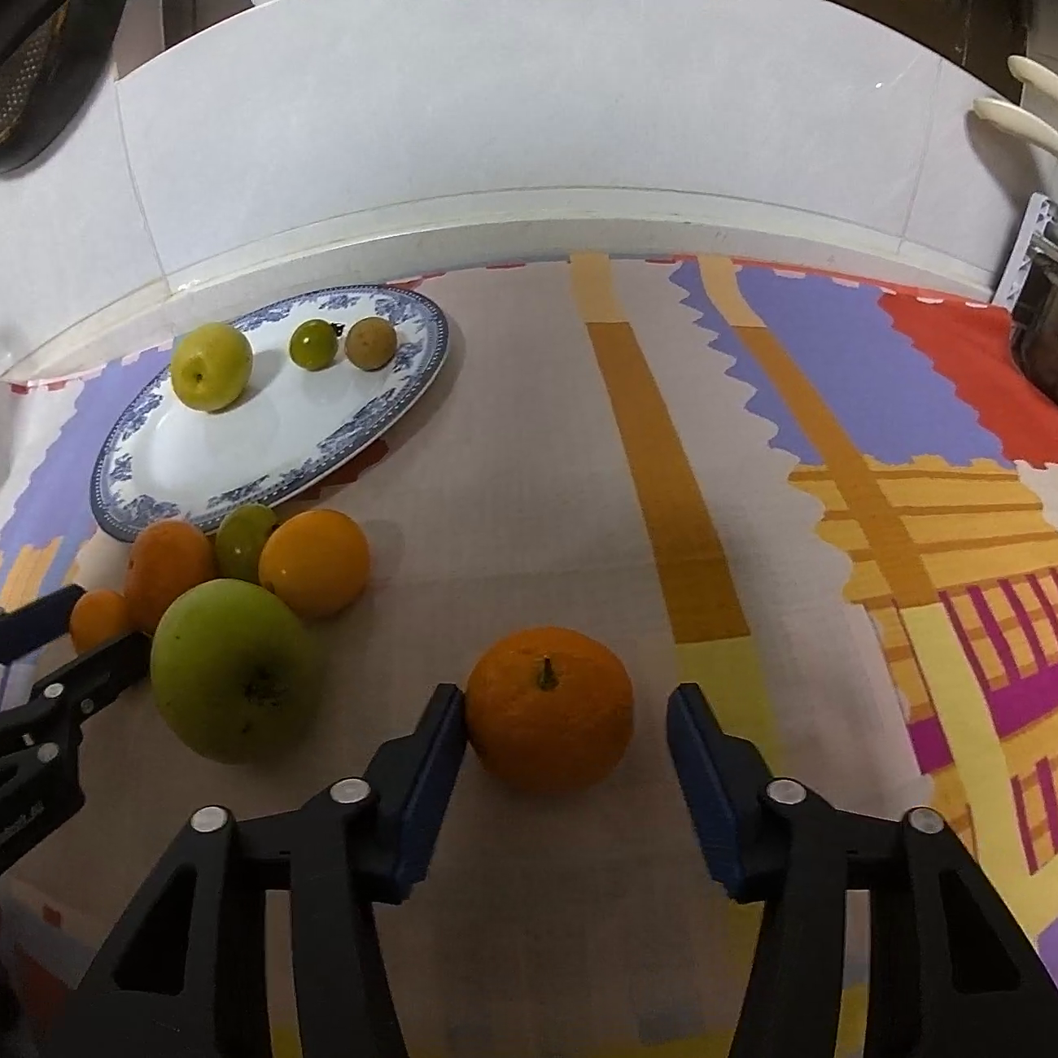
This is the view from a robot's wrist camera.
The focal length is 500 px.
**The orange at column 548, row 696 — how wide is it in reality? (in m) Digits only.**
0.04

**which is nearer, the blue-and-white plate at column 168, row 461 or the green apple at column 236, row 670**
green apple

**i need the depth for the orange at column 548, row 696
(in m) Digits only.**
0.10

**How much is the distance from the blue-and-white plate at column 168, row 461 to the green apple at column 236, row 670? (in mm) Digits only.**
179

